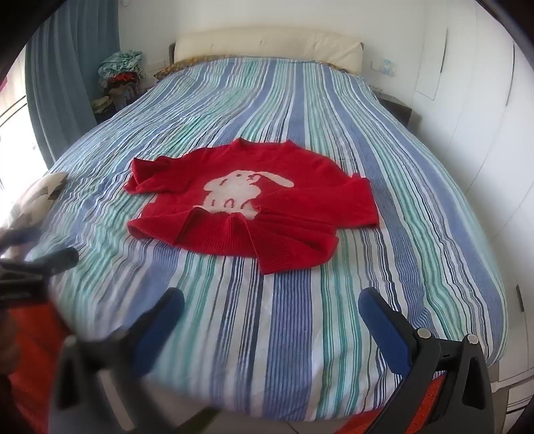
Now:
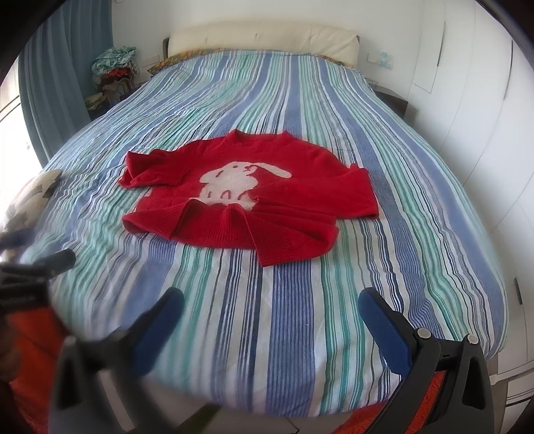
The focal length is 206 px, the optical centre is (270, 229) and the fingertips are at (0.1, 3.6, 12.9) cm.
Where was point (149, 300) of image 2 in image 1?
[151, 303]
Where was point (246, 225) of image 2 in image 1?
[248, 234]
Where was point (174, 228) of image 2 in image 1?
[178, 235]
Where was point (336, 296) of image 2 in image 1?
[335, 305]
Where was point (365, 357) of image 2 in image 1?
[362, 364]
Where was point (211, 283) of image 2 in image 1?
[213, 289]
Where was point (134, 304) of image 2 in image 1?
[137, 307]
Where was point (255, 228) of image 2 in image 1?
[257, 237]
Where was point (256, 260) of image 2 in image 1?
[257, 268]
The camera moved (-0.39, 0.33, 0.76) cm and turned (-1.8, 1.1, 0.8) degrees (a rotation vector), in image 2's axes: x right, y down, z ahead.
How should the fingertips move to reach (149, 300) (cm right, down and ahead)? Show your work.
Match in image 1: (151, 303)
Lens distortion: too large to triangulate
Depth ≈ 22.0 cm
Right of the camera ≈ -15.7 cm
Down from the camera ≈ 9.1 cm
Offset = (right, down, depth) - fingertips = (-15.7, 9.1, 22.0) - (0.1, 3.6, 12.9) = (-15.8, 5.5, 9.1) cm
Would closing now pinch that exact spot? no
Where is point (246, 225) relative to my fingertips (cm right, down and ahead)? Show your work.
Match in image 1: (248, 234)
Lens distortion: small
Corrected for the turn = (248, 234) rotated by (1.8, -1.1, -0.8) degrees = (244, 228)
Parallax in y = 228 - 225 = 3 px, too small to triangulate
Depth ≈ 30.1 cm
Right of the camera = (x - centre x) × depth / focal length = (246 - 270) × 30.1 / 206 = -3.5 cm
Down from the camera = (y - centre y) × depth / focal length = (225 - 229) × 30.1 / 206 = -0.6 cm
Offset = (right, down, depth) - fingertips = (-3.5, -0.6, 30.1) - (0.1, 3.6, 12.9) = (-3.6, -4.2, 17.2) cm
Would closing now pinch that exact spot? no
